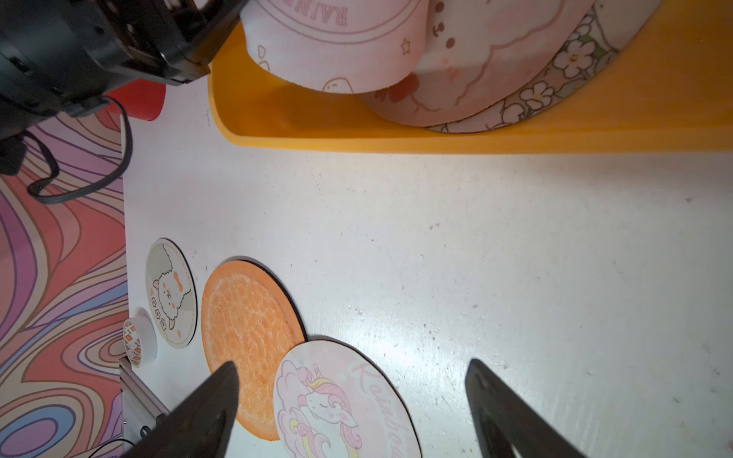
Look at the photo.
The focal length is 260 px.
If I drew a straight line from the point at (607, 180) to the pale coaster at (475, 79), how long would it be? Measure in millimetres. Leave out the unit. 100
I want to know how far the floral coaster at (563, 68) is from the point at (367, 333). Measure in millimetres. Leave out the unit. 237
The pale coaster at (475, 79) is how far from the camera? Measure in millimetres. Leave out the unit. 178
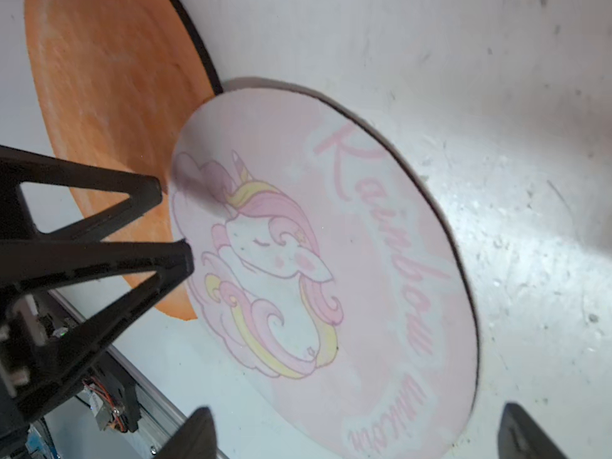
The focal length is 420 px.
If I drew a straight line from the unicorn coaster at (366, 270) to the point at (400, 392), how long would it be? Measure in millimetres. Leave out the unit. 56
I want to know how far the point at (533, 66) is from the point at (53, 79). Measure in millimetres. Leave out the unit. 324
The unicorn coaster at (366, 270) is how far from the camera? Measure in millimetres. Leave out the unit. 178
